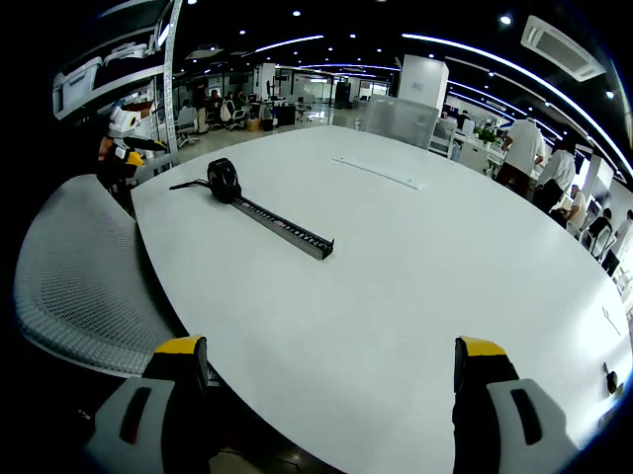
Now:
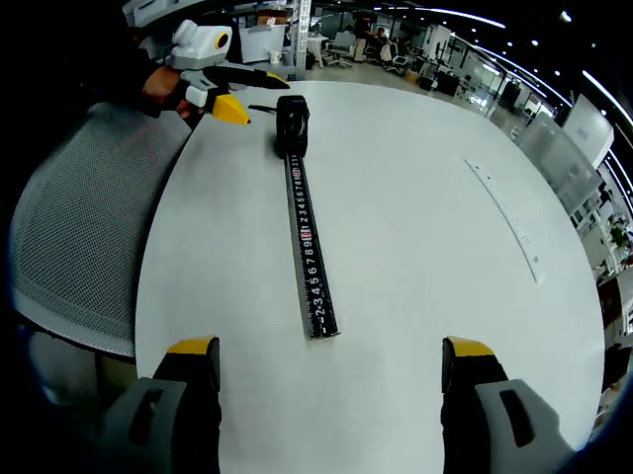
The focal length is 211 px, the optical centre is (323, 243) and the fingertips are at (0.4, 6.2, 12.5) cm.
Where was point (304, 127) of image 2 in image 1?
[235, 177]
